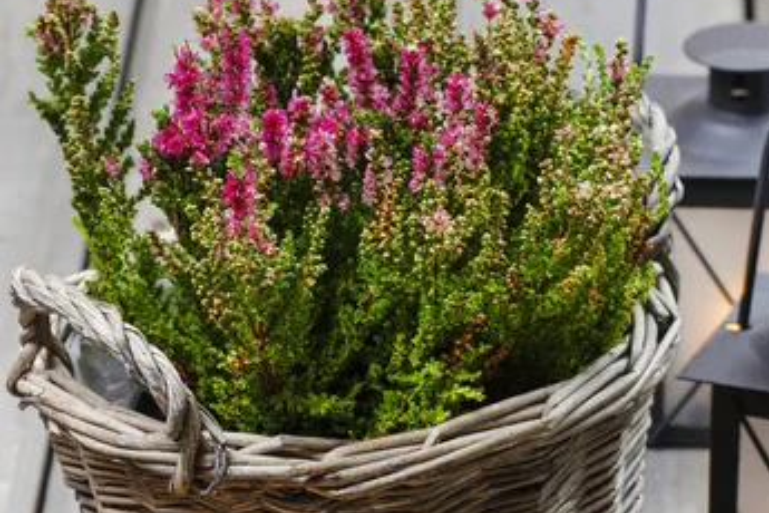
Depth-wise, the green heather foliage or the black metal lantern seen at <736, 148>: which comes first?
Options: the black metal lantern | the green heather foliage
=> the green heather foliage
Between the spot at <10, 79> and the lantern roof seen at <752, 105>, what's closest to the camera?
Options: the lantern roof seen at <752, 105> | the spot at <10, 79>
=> the lantern roof seen at <752, 105>
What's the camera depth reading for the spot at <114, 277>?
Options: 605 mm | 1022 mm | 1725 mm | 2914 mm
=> 1022 mm
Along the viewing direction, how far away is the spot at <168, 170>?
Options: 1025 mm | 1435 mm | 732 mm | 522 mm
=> 1025 mm
